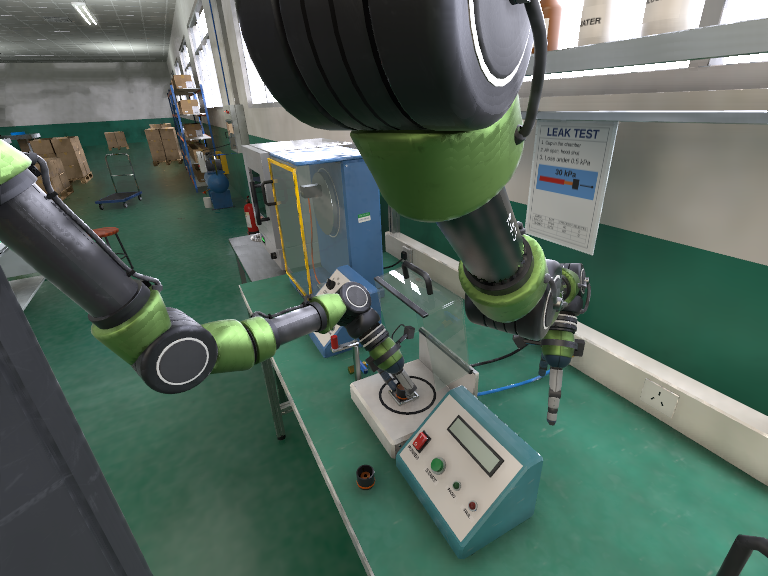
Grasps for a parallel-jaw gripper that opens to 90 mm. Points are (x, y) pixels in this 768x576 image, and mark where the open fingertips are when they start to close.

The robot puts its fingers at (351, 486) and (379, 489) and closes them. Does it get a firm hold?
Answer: Yes

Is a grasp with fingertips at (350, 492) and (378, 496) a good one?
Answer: No

